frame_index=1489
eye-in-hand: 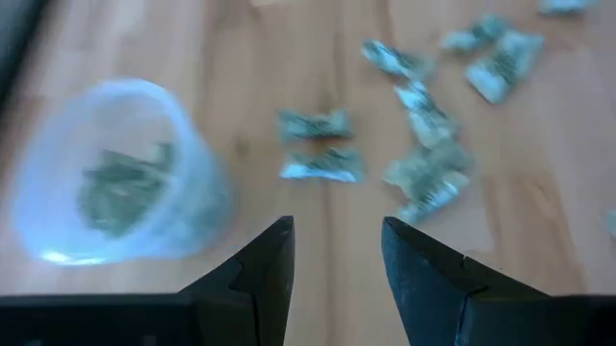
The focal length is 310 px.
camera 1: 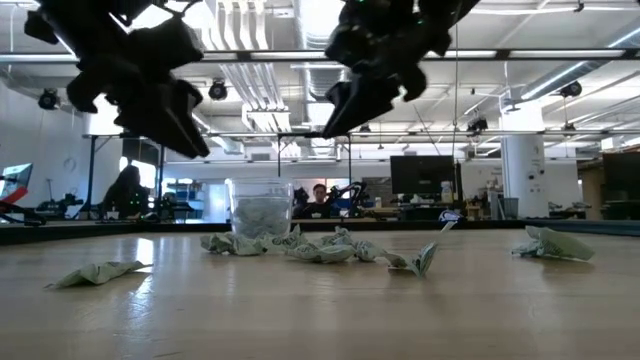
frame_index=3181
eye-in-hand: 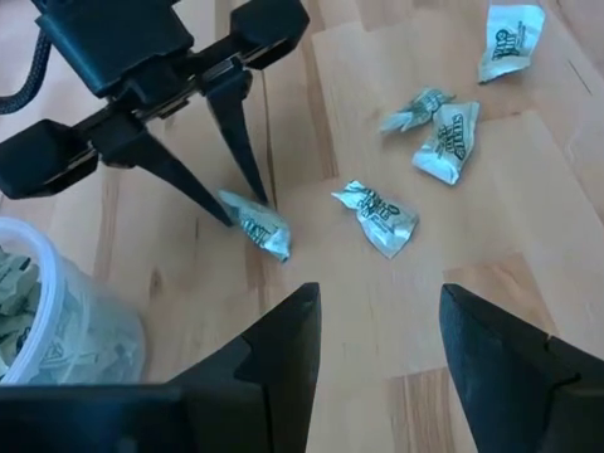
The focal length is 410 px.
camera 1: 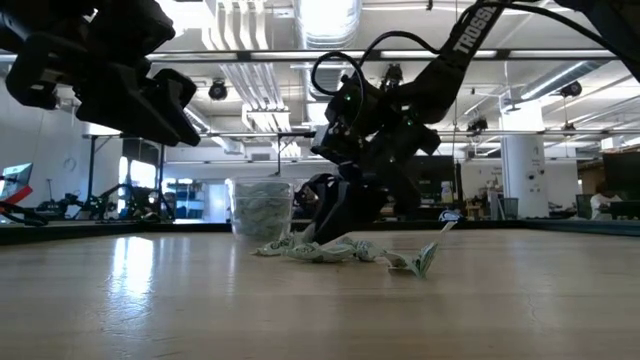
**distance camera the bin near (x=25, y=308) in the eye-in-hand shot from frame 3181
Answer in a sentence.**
The camera is 199 millimetres from the bin near (x=25, y=308) in the eye-in-hand shot from frame 3181.

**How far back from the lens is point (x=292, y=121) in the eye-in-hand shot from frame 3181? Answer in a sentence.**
The depth is 299 millimetres.

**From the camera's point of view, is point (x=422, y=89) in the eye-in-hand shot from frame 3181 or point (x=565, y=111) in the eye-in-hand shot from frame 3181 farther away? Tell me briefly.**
Farther: point (x=422, y=89) in the eye-in-hand shot from frame 3181

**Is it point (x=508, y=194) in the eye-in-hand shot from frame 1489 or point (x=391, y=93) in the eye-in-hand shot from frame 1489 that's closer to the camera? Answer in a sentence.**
Point (x=508, y=194) in the eye-in-hand shot from frame 1489 is nearer.

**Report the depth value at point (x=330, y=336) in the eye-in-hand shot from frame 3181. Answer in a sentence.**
Point (x=330, y=336) in the eye-in-hand shot from frame 3181 sits about 213 millimetres away.

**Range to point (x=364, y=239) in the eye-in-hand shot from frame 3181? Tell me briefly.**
Estimated at 234 millimetres.

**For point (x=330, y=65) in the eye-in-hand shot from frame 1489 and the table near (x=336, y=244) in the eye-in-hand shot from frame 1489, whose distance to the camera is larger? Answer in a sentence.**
Point (x=330, y=65) in the eye-in-hand shot from frame 1489 is more distant.

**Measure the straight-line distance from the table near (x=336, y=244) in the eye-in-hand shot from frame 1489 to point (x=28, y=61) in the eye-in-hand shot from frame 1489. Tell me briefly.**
Estimated: 411 millimetres.

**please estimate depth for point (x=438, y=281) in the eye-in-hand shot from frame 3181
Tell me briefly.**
Roughly 209 millimetres.

